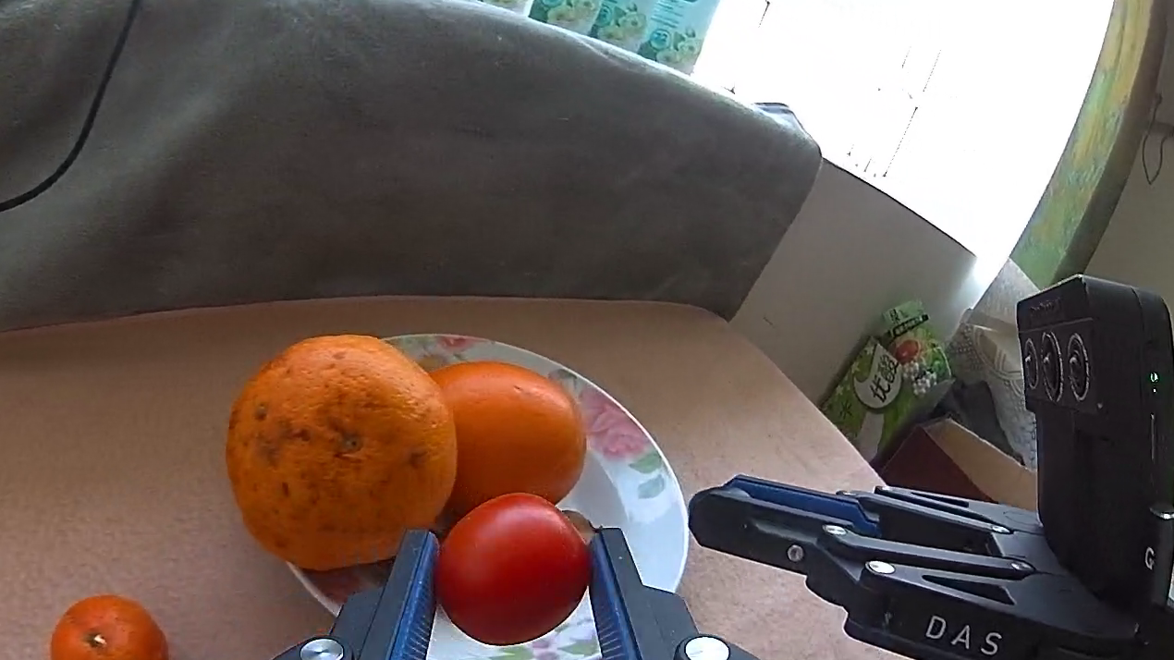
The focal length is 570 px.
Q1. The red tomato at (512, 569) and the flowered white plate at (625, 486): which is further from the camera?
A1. flowered white plate

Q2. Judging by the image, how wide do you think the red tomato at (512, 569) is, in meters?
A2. 0.031

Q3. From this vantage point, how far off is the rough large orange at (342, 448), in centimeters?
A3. 14.9

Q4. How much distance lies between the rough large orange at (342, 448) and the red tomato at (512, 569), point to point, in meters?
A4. 0.067

